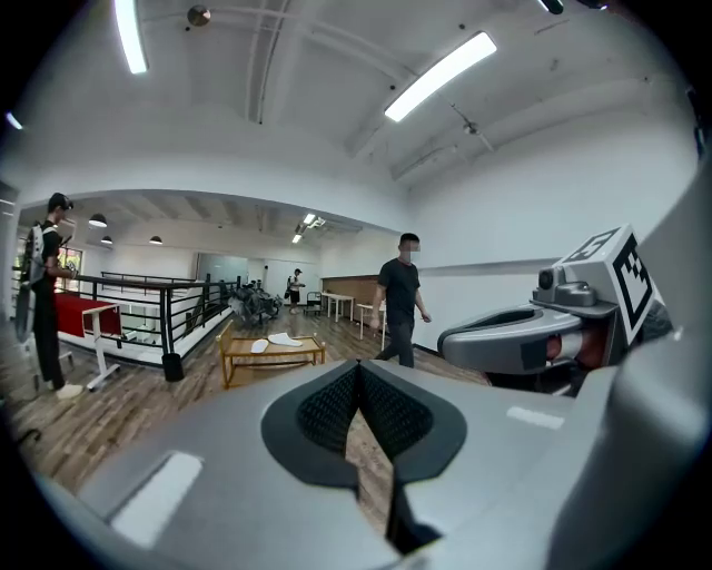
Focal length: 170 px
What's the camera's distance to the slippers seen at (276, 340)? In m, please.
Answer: 1.144 m
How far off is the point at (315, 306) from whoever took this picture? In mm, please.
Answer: 6212 mm
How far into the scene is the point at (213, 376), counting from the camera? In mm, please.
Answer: 1390 mm
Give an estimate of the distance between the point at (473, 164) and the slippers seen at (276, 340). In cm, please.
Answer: 326.8 cm
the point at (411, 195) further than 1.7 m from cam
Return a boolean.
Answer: True
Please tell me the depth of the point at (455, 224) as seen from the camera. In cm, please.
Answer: 224.4 cm
